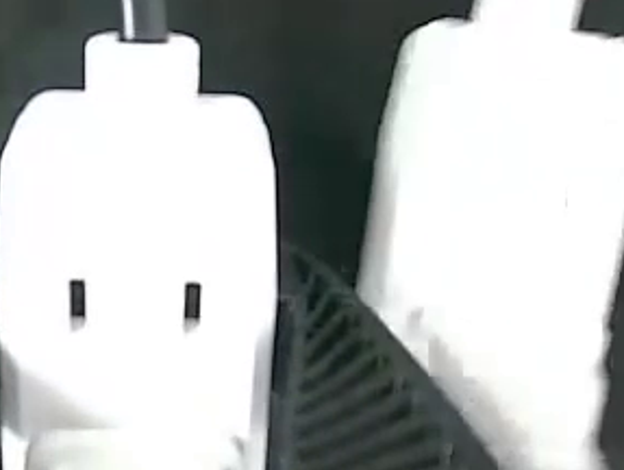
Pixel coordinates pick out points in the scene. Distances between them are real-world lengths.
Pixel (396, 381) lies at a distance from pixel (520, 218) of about 3 centimetres.
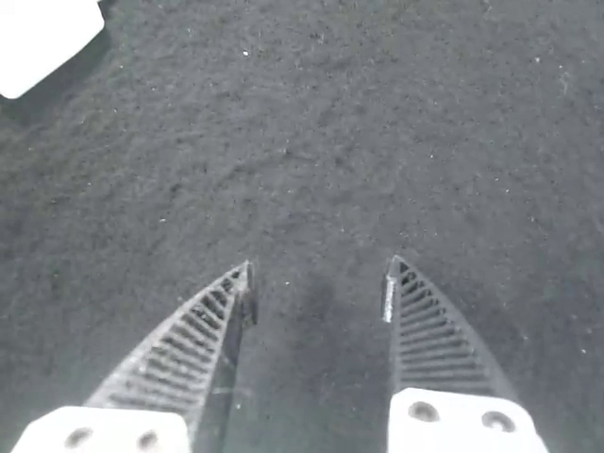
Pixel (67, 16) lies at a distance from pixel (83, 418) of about 14 centimetres.
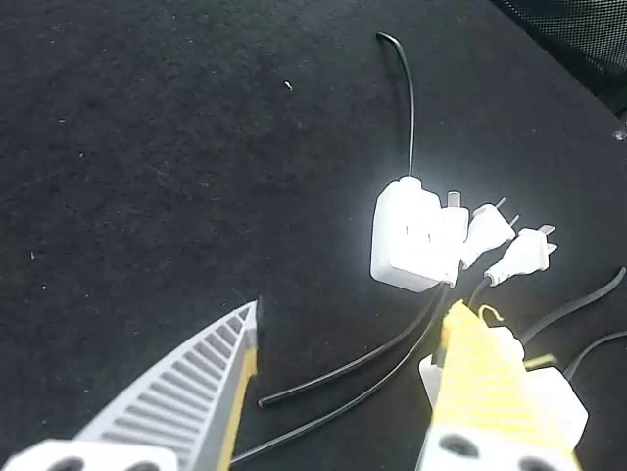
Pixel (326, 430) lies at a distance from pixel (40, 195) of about 14 centimetres.
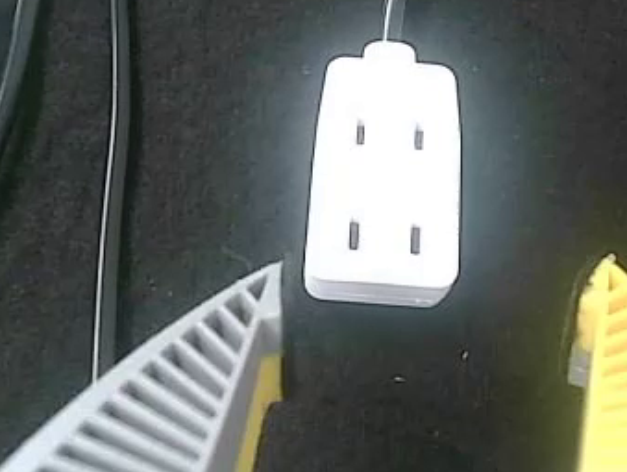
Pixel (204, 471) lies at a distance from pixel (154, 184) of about 11 centimetres.
